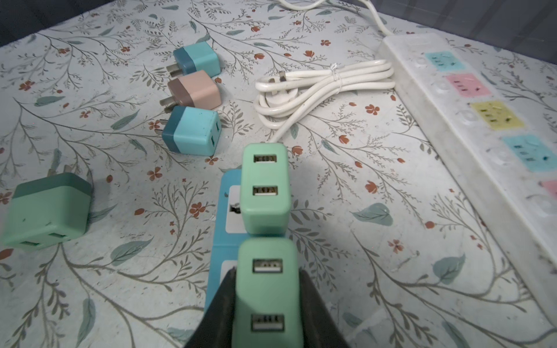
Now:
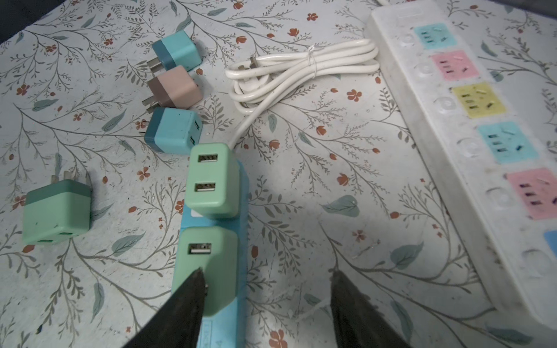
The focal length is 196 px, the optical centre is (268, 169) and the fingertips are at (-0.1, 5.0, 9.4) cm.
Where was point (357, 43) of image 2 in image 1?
[375, 63]
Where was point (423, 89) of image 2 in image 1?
[444, 103]
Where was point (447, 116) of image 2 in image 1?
[471, 126]
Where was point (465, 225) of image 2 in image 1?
[508, 235]
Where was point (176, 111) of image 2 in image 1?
[198, 110]
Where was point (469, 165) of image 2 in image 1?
[503, 172]
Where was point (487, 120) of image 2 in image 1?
[509, 132]
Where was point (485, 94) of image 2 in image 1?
[501, 110]
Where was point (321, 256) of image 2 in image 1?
[357, 269]
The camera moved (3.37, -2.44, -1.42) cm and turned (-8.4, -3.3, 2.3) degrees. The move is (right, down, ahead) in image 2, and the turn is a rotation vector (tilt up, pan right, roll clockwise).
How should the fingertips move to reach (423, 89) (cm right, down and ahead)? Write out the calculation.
Same point in image 1: (444, 103)
Lens distortion: small
Corrected for the turn = (444, 103) rotated by (8.4, 3.3, -2.3) degrees = (475, 56)
Parallax in x = 475 - 423 = 52 px
Pixels from centre = 475 - 268 = 207 px
Depth = (focal length * move right - pixels from centre * move ahead) / parallax = (196 * 3.37 - 207 * (-1.42)) / 52 = (660.52 - (-293.94)) / 52 = 954.46 / 52 = 18.4 cm
Right of the camera ~ 14.7 cm
Down from the camera ~ -7.1 cm
From the fingertips = (right, down, depth) - fingertips = (14.7, -7.1, 18.4) - (-0.1, 5.0, 9.4) = (14.8, -12.1, 9.0) cm
Between the fingers? no
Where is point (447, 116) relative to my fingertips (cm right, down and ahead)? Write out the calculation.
Same point in image 1: (471, 126)
Lens distortion: small
Corrected for the turn = (471, 126) rotated by (8.4, 3.3, -2.3) degrees = (504, 81)
Parallax in x = 504 - 447 = 57 px
Pixels from centre = 504 - 268 = 236 px
Depth = (focal length * move right - pixels from centre * move ahead) / parallax = (196 * 3.37 - 236 * (-1.42)) / 57 = (660.52 - (-335.12)) / 57 = 995.64 / 57 = 17.5 cm
Right of the camera ~ 16.1 cm
Down from the camera ~ -4.5 cm
From the fingertips = (right, down, depth) - fingertips = (16.1, -4.5, 17.5) - (-0.1, 5.0, 9.4) = (16.2, -9.5, 8.1) cm
Between the fingers? no
